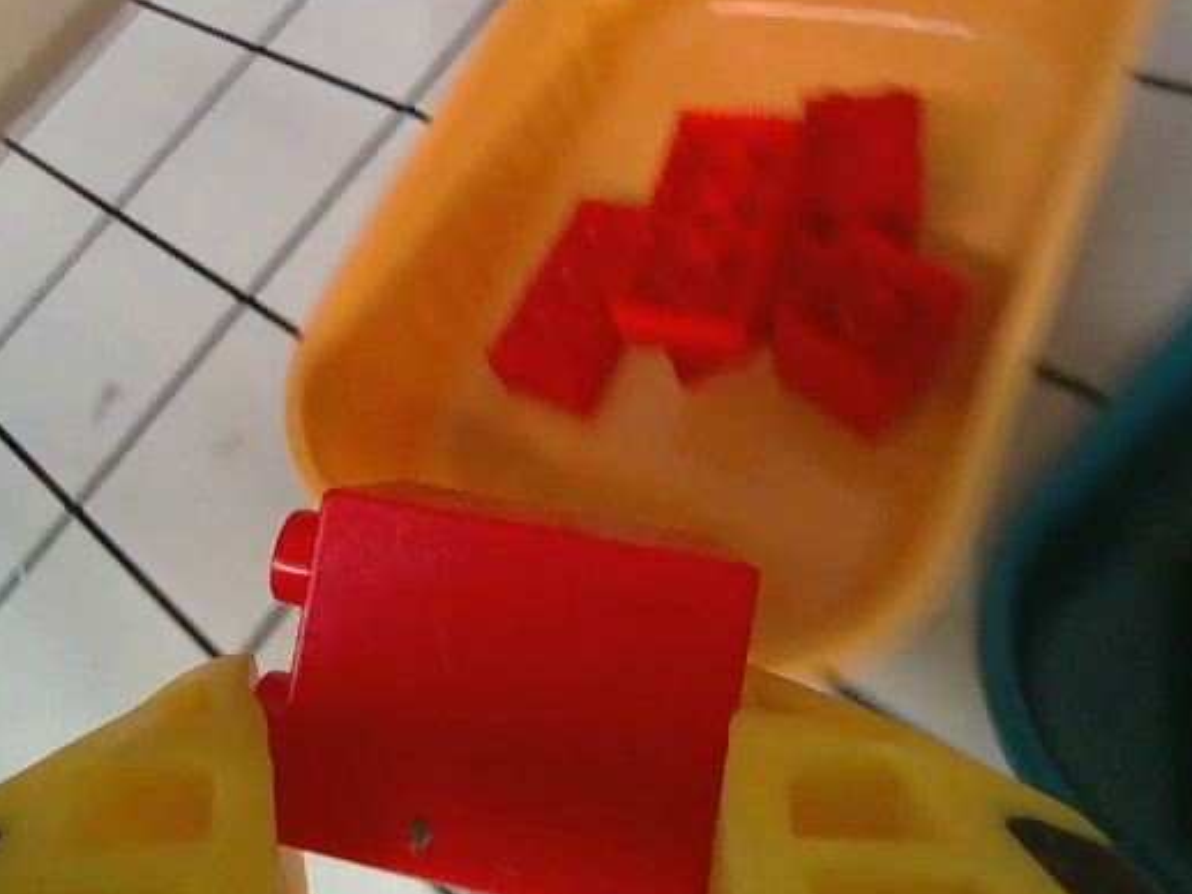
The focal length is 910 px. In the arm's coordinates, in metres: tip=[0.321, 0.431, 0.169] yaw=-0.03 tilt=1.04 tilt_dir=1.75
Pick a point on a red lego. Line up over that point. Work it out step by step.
Red lego: at (510, 726)
Spot straight below the gripper: (489, 723)
Gap right in the picture ≈ 0.009 m
Gap up in the picture ≈ -0.004 m
Picture right, in the arm's axes = (cos(yaw), sin(yaw)) = (cos(-0.03), sin(-0.03)) = (1.000, -0.030)
Picture up, in the arm's axes = (-sin(yaw), cos(yaw)) = (0.030, 1.000)
Move = gap right * picture right + gap up * picture up = 0.009 * (1.000, -0.030) + (-0.004) * (0.030, 1.000) = (0.009, -0.004) m
Goal = tip + move = (0.321, 0.431) + (0.009, -0.004) = (0.330, 0.427) m
Distance to move = sqrt(0.009^2 + (-0.004)^2) = 0.010 m
Lined up to begin with (within 0.02 m)? 0.010 < 0.02, so yes
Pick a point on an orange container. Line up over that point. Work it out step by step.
Orange container: at (404, 266)
Spot straight below the gripper: (489, 723)
Gap right in the picture ≈ -0.056 m
Gap up in the picture ≈ 0.147 m
Picture right, in the arm's axes = (cos(yaw), sin(yaw)) = (cos(-0.03), sin(-0.03)) = (1.000, -0.030)
Picture up, in the arm's axes = (-sin(yaw), cos(yaw)) = (0.030, 1.000)
Move = gap right * picture right + gap up * picture up = -0.056 * (1.000, -0.030) + 0.147 * (0.030, 1.000) = (-0.052, 0.149) m
Goal = tip + move = (0.321, 0.431) + (-0.052, 0.149) = (0.269, 0.580) m
Distance to move = sqrt((-0.052)^2 + 0.149^2) = 0.158 m
Lined up to begin with (within 0.02 m)? 0.158 >= 0.02, so no
